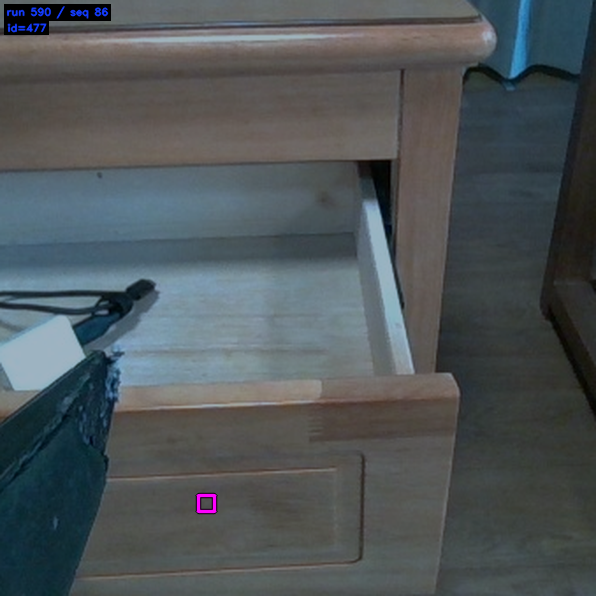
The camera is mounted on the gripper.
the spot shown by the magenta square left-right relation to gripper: left
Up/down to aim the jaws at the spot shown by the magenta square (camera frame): down
